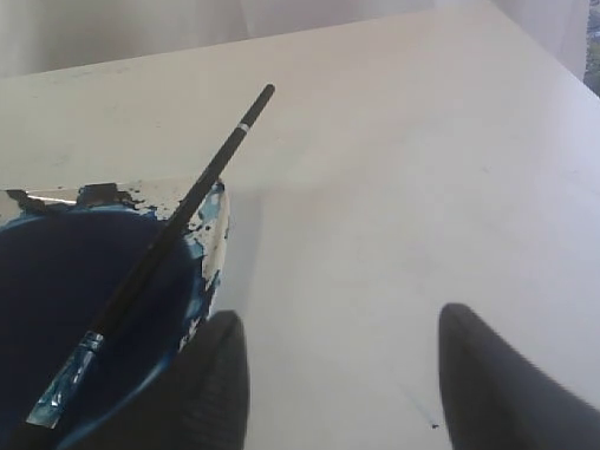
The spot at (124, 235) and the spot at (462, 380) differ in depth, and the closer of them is the spot at (462, 380).
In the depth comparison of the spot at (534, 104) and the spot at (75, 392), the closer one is the spot at (75, 392).
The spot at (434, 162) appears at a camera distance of 0.44m.
